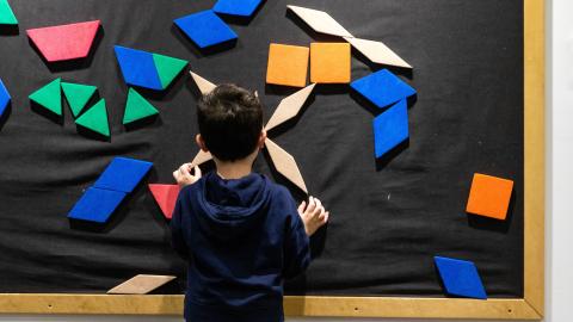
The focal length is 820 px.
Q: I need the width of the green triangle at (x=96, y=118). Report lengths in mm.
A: 84 millimetres
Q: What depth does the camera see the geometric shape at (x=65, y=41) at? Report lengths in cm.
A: 216.3 centimetres
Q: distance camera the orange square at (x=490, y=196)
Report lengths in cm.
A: 211.6 centimetres
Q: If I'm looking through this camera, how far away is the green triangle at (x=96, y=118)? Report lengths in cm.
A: 215.6 centimetres
